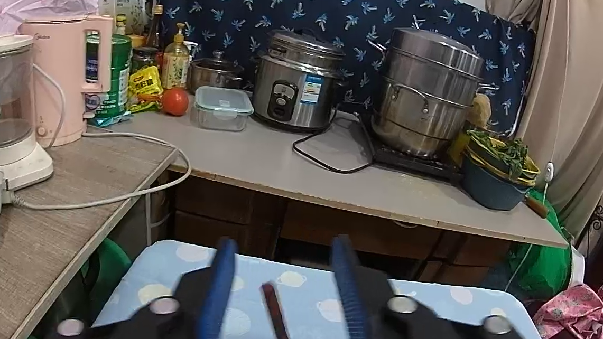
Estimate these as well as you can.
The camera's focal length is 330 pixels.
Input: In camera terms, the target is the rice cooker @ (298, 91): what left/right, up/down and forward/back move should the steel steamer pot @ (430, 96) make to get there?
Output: Left by 12.8 inches, then up by 1.0 inches, then forward by 4.4 inches.
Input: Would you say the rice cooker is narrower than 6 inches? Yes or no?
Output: No.
